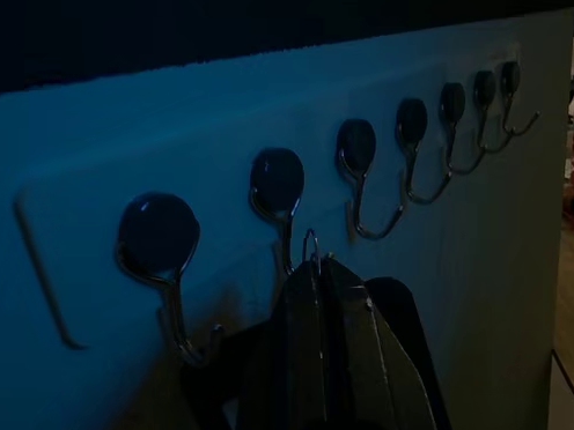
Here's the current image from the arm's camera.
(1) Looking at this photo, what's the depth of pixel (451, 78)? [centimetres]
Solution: 25.2
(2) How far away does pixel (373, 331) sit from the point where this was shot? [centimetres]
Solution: 8.2
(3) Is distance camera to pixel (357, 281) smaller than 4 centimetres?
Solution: No
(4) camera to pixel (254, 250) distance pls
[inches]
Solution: 5.9
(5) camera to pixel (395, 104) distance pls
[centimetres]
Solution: 21.0
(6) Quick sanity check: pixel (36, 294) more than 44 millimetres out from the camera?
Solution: Yes
